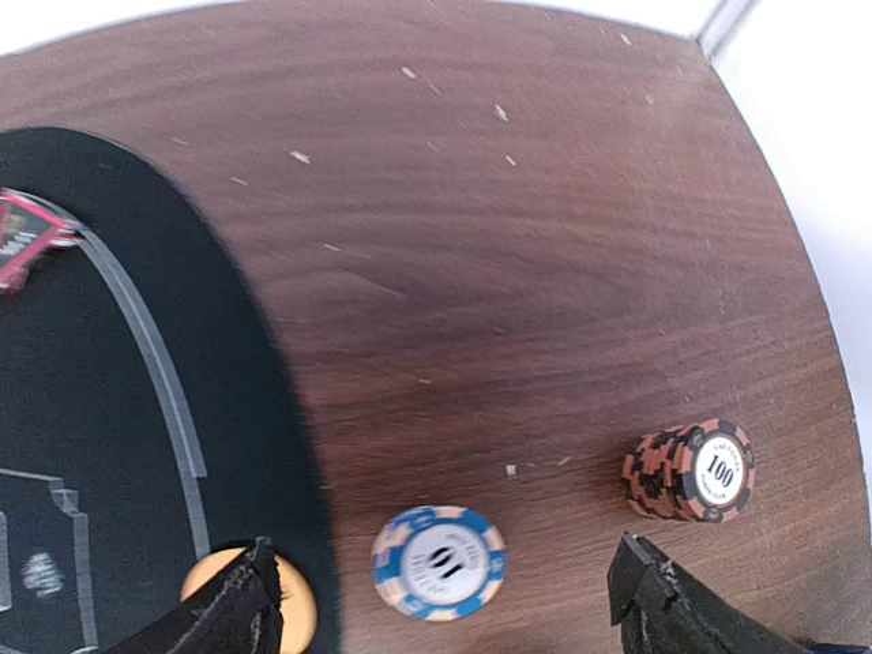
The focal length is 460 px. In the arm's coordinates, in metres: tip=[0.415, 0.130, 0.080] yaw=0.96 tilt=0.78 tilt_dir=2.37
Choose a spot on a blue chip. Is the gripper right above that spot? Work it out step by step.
Blue chip: at (438, 555)
Where the gripper would land: (425, 544)
Offset right in the image ≈ 0.005 m
Offset up in the image ≈ -0.003 m
Image right, in the arm's axes = (cos(yaw), sin(yaw)) = (cos(0.96), sin(0.96)) = (0.574, 0.819)
Image up, in the arm's axes = (-sin(yaw), cos(yaw)) = (-0.819, 0.574)
Move = offset right × image right + offset up × image up = 0.005 × (0.574, 0.819) + (-0.003) × (-0.819, 0.574) = (0.005, 0.002) m
Target = tip + move = (0.415, 0.130) + (0.005, 0.002) = (0.420, 0.132) m
Length of the move = √(0.005² + 0.002²) = 0.005 m
Lined up (within 0.02 m)? 0.005 < 0.02, so yes
